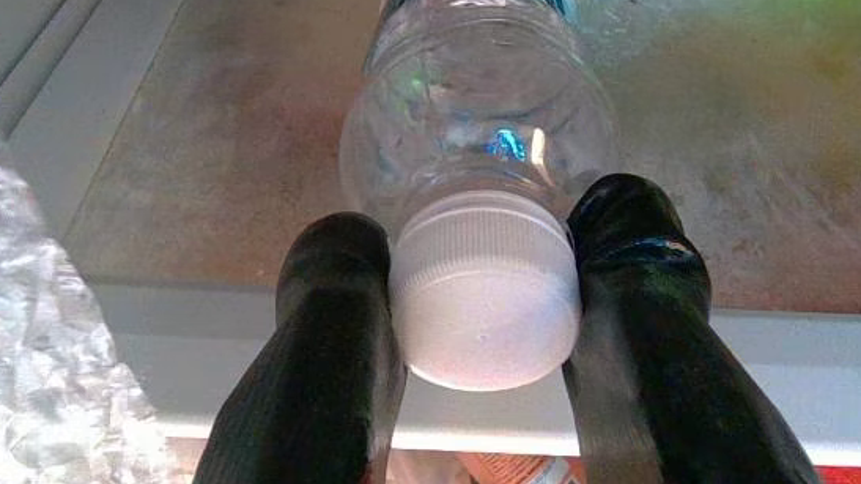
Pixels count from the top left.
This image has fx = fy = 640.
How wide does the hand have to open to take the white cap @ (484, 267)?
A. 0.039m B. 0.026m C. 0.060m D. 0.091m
B. 0.026m
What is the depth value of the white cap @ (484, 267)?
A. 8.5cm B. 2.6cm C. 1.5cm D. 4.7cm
A. 8.5cm
